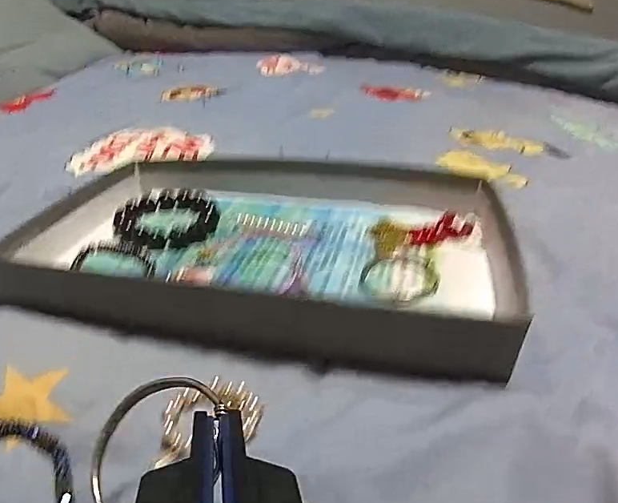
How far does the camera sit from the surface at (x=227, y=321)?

Depth: 22.0 cm.

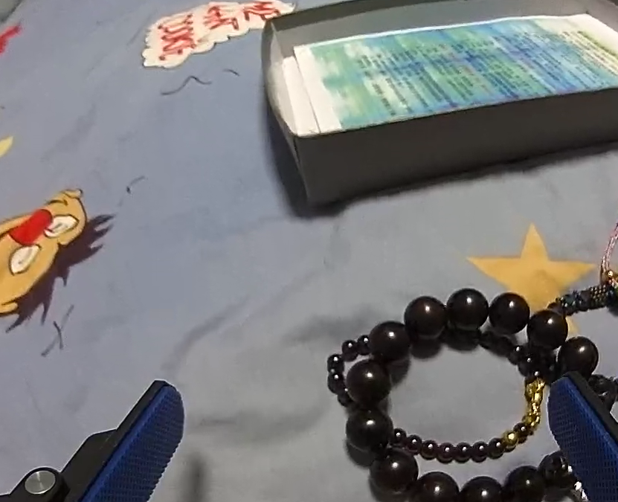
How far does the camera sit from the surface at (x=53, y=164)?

Depth: 27.7 cm.

